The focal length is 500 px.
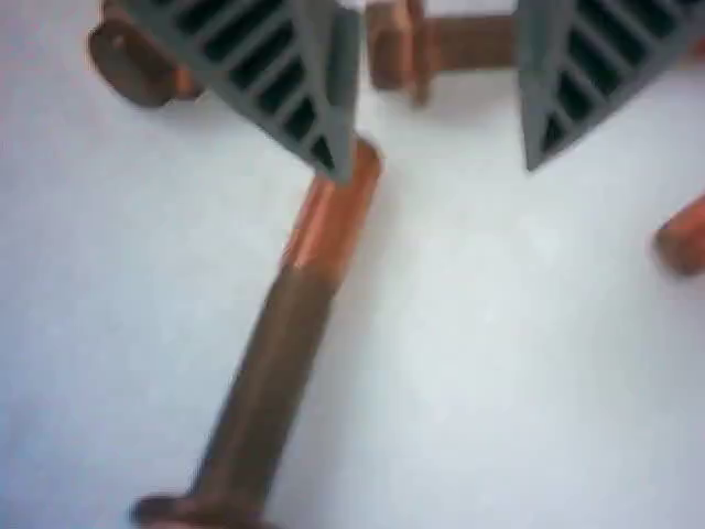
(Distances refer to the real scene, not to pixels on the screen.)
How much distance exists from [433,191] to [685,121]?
0.078 m

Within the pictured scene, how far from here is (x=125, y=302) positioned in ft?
0.584

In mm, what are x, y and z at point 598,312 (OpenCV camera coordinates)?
(96, 20, 187)

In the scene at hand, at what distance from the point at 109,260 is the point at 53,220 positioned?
2.1cm

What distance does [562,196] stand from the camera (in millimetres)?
162

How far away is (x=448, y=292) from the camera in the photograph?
0.180 meters

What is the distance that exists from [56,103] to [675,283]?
0.695ft

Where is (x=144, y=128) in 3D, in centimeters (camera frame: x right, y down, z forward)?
(-5.7, -3.8, 14.8)

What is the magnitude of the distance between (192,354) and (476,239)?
0.113 m

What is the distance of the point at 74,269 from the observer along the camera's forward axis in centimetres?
17.0

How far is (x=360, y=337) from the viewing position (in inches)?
7.46

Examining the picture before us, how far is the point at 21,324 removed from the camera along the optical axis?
0.180m

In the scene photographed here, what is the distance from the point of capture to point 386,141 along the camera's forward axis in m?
0.152

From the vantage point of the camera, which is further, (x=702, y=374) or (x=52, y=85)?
(x=702, y=374)

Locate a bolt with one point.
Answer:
[297,331]

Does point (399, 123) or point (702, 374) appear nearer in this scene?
point (399, 123)

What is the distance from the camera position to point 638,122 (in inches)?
5.95
